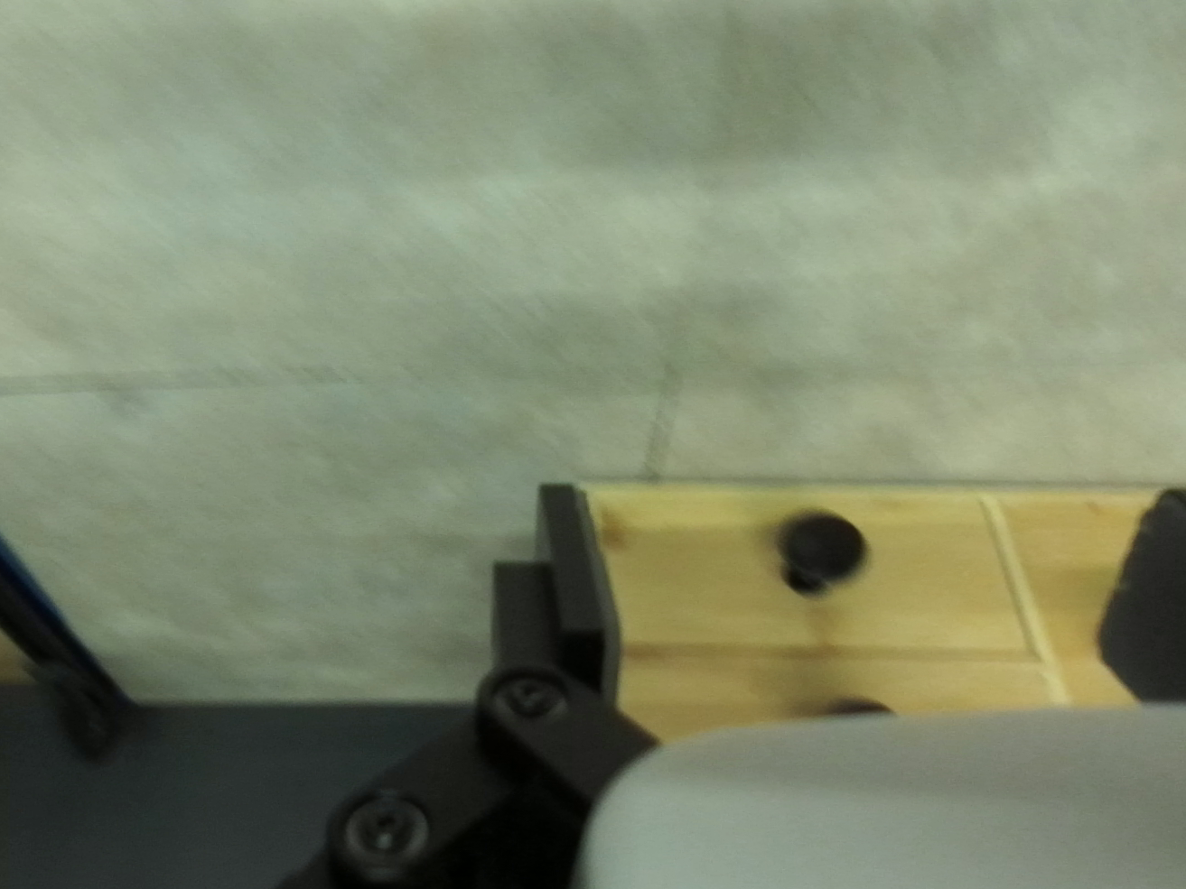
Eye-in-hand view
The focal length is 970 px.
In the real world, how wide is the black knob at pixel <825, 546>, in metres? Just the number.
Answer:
0.027
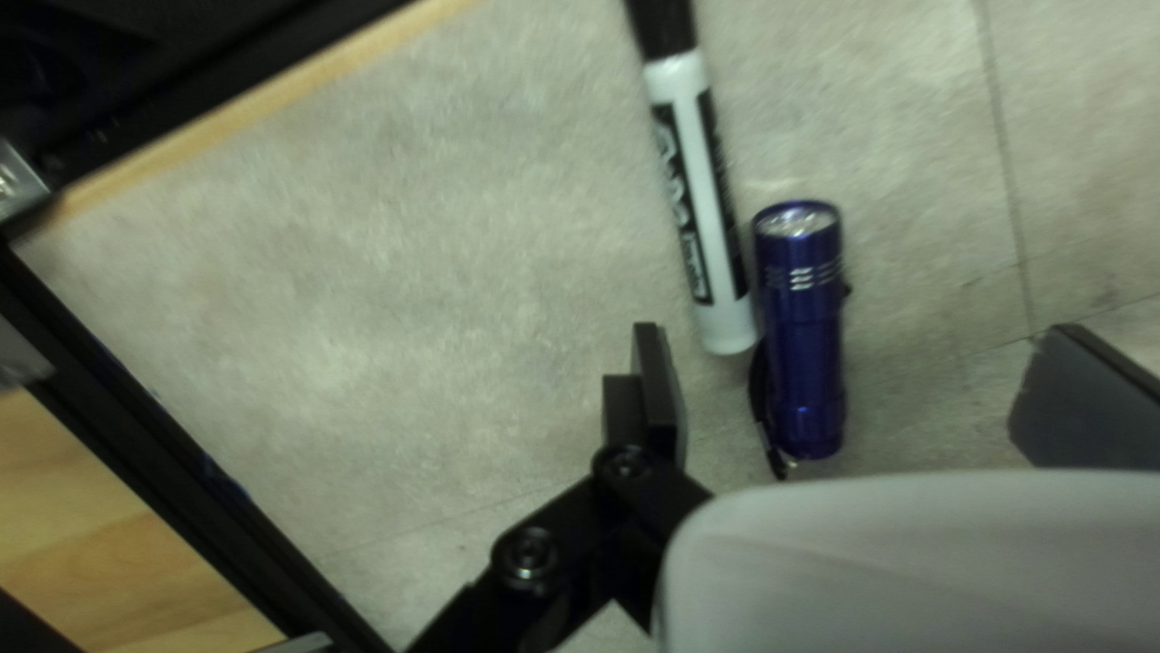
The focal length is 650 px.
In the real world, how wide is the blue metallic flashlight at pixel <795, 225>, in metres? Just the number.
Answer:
0.022
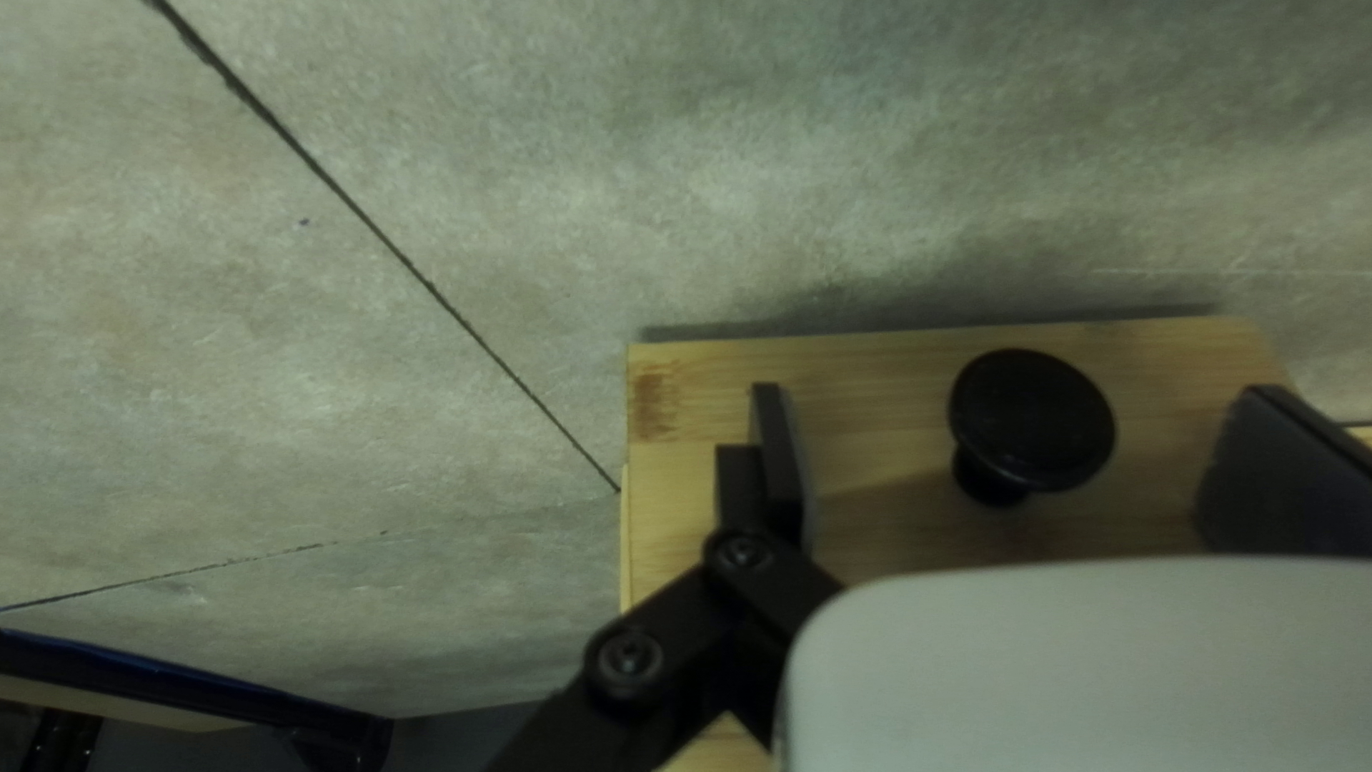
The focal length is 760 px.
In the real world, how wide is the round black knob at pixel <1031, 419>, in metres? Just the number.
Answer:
0.031
